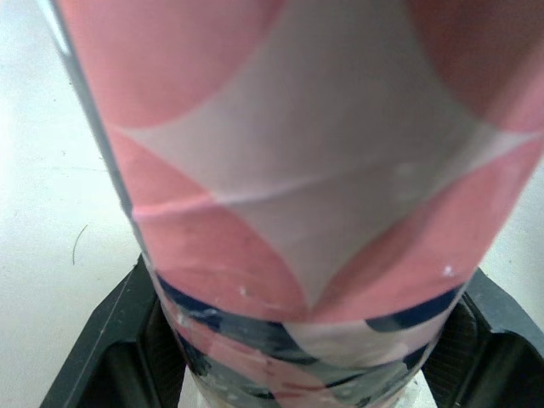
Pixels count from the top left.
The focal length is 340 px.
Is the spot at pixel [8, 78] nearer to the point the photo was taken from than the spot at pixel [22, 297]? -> no
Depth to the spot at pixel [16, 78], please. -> roughly 0.14 m
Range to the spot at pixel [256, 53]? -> roughly 0.04 m
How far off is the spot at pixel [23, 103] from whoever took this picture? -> roughly 0.14 m
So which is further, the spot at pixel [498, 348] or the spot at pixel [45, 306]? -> the spot at pixel [45, 306]
